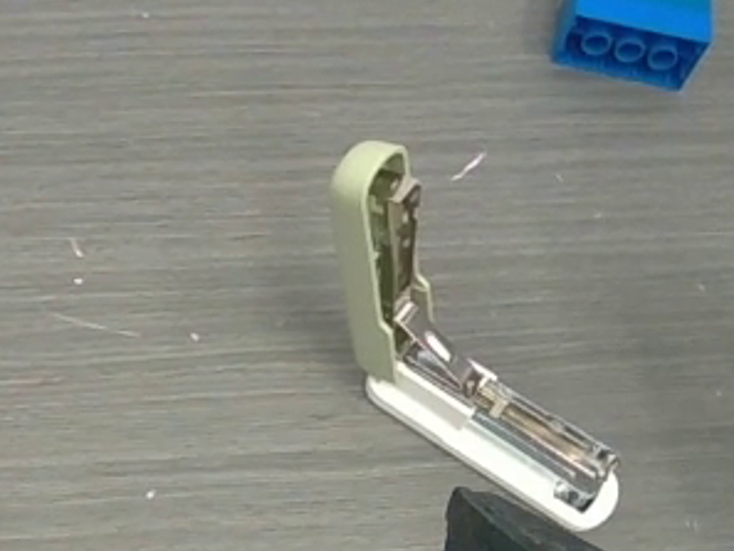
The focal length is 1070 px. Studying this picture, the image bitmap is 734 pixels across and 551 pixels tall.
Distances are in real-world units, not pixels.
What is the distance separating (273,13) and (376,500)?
10.23 inches

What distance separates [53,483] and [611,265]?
263mm

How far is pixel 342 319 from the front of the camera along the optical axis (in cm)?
45.8

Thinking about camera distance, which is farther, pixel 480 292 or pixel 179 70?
pixel 179 70

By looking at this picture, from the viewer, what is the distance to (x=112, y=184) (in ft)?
1.551

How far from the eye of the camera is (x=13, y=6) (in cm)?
52.0

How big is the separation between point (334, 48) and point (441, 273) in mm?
135

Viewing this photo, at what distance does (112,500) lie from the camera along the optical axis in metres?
0.392

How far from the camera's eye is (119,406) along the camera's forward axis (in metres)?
0.414

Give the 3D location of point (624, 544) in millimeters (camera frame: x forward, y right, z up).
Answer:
(426, 96, -104)

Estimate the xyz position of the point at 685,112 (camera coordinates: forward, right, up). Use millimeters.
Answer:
(563, 148, 77)

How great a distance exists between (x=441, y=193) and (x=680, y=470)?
15.6cm

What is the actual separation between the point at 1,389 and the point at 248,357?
102 mm

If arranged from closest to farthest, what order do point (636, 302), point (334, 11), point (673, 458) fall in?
point (673, 458) < point (636, 302) < point (334, 11)

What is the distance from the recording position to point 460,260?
19.18 inches

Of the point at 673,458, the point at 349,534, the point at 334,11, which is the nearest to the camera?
the point at 349,534

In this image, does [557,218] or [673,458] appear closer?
[673,458]

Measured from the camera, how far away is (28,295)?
0.433 meters

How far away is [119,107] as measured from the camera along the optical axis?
497 millimetres

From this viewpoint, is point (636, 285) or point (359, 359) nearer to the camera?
point (359, 359)

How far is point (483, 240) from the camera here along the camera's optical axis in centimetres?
49.5

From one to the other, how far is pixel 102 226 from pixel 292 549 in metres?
0.165

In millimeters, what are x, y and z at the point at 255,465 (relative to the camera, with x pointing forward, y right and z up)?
(413, -44, -74)
